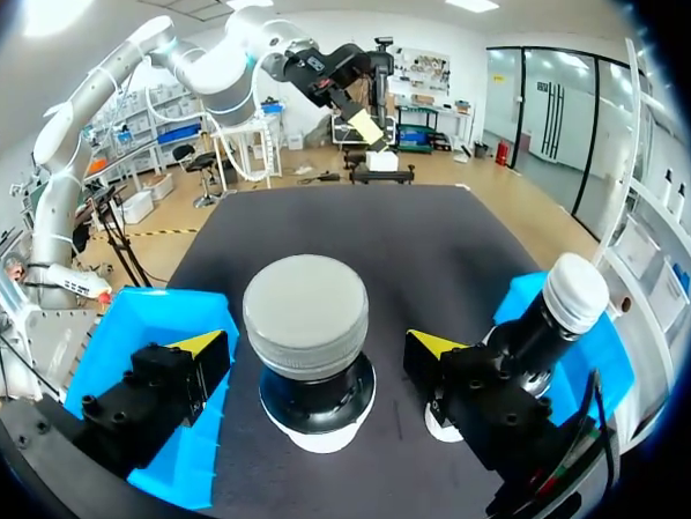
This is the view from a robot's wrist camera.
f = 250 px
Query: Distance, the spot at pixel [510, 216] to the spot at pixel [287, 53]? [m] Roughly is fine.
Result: approximately 2.5 meters
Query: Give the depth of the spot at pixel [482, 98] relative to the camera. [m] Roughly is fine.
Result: approximately 3.4 meters
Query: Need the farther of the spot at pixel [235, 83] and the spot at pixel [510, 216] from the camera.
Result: the spot at pixel [510, 216]
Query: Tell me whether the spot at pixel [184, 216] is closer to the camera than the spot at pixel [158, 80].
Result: yes
